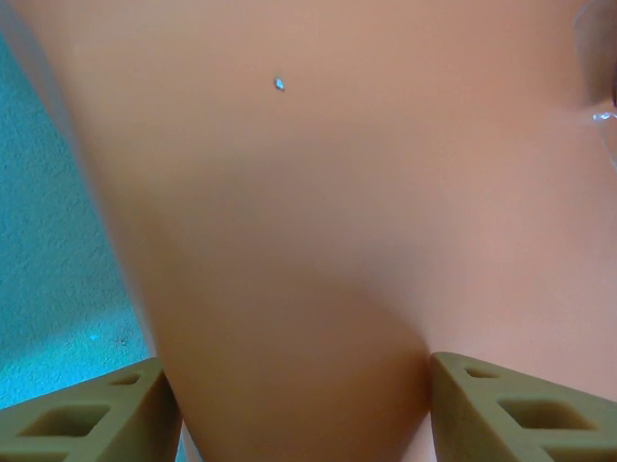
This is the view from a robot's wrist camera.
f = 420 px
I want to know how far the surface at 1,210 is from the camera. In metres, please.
Approximately 0.102 metres.
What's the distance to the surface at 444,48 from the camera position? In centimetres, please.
Approximately 9.1 centimetres.
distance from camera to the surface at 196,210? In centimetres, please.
Approximately 7.7 centimetres.
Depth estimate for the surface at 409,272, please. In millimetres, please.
Approximately 92 millimetres.
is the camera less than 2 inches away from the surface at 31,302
No.
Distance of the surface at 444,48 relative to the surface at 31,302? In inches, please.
Approximately 4.7 inches.
